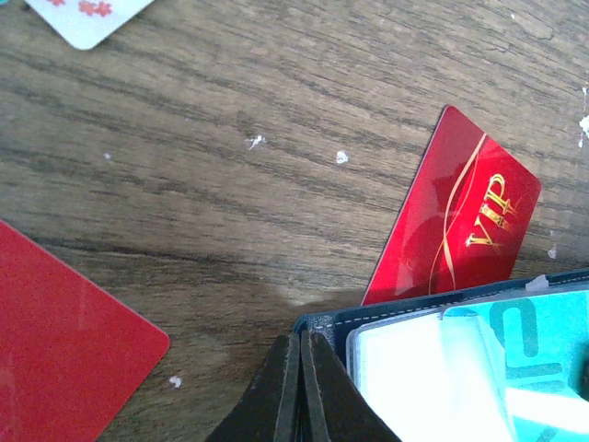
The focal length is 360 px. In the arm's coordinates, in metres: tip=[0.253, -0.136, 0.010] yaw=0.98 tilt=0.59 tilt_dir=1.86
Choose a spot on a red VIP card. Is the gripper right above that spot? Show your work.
Red VIP card: at (458, 230)
Where the gripper would land: (295, 351)
Error right in the image ≈ 0.060 m
Error up in the image ≈ 0.033 m
Image right, in the arm's axes = (cos(yaw), sin(yaw)) = (cos(0.98), sin(0.98)) = (0.557, 0.830)
Image up, in the arm's axes = (-sin(yaw), cos(yaw)) = (-0.830, 0.557)
Move = error right * image right + error up * image up = 0.060 * (0.557, 0.830) + 0.033 * (-0.830, 0.557) = (0.006, 0.068) m
Target = tip + move = (0.253, -0.136) + (0.006, 0.068) = (0.259, -0.068) m
Length of the move = sqrt(0.006^2 + 0.068^2) = 0.068 m
Lined up (within 0.02 m)? 0.068 >= 0.02, so no
